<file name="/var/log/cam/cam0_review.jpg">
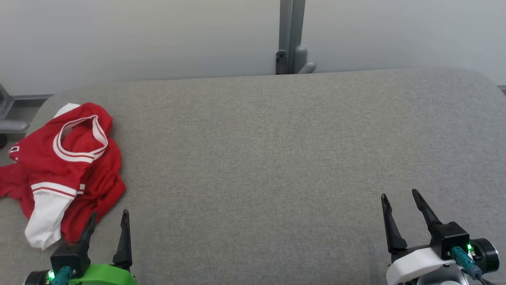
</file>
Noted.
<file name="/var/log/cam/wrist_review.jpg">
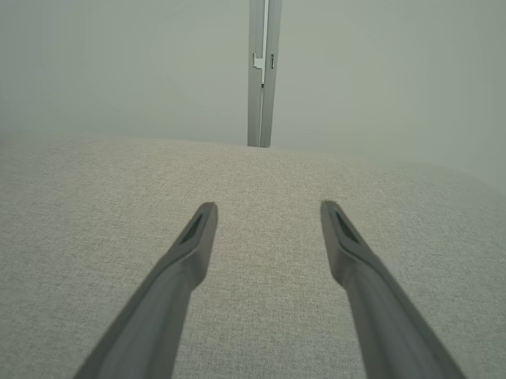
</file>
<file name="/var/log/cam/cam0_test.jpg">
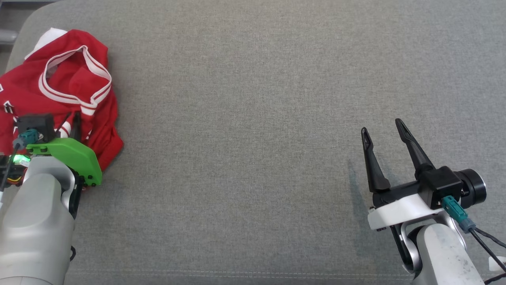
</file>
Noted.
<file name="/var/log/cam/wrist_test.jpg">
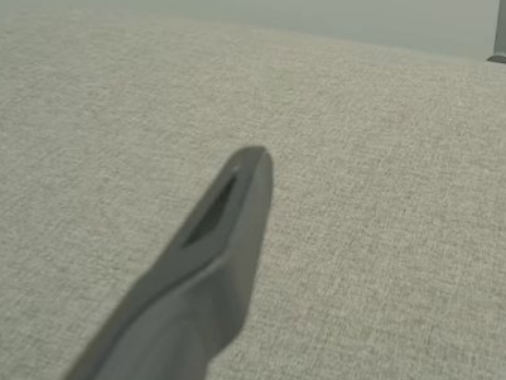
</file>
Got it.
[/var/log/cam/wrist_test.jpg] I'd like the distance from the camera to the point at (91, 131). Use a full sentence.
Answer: The estimated depth of the point at (91, 131) from the camera is 12.8 inches.
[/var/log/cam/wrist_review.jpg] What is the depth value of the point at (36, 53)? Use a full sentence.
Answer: The depth of the point at (36, 53) is 28.2 inches.
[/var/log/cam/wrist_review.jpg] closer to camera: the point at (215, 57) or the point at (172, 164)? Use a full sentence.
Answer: When the point at (215, 57) and the point at (172, 164) are compared by distance to the camera, the closer is the point at (172, 164).
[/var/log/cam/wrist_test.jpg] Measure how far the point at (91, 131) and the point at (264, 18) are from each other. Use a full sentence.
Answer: From the point at (91, 131) to the point at (264, 18) it is 18.1 inches.
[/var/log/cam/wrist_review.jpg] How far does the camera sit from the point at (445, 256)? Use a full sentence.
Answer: The depth of the point at (445, 256) is 10.6 inches.
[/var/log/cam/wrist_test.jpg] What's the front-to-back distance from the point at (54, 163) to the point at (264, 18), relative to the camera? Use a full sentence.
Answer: Taking the point at (54, 163) as the reference, the point at (264, 18) is farther away by 17.0 inches.
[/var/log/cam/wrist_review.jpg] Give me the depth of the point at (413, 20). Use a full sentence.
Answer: The camera sees the point at (413, 20) at a depth of 22.7 inches.
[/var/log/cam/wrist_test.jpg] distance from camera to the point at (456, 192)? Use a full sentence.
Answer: The z-distance from the camera to the point at (456, 192) is 10.4 inches.
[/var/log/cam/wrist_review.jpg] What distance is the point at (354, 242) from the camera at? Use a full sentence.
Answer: The distance between the camera and the point at (354, 242) comes out to 3.4 inches.
